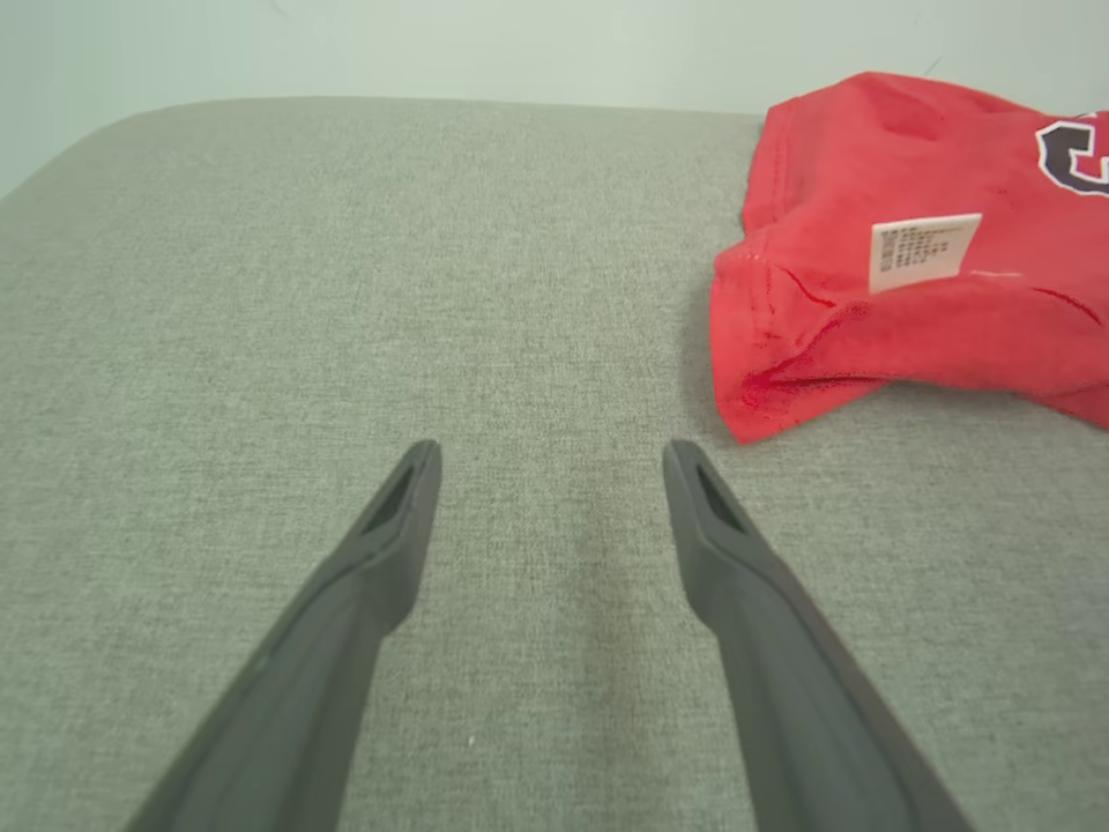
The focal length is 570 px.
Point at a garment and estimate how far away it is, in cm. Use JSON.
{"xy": [1063, 275], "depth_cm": 16.4}
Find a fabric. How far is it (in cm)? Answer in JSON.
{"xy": [288, 284], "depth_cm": 20.0}
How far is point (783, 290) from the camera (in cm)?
15.9
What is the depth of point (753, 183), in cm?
24.6
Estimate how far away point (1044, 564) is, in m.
0.140
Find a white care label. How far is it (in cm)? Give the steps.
Position in the image: (920, 246)
Endpoints: (871, 259), (968, 246)
Apparent span = sqrt((968 - 871)^2 + (259 - 246)^2) = 98 px
Physical span: about 2.7 cm
Distance from the camera = focal length * physical span / apparent span = 570 * 2.7 / 98 = 15.7 cm
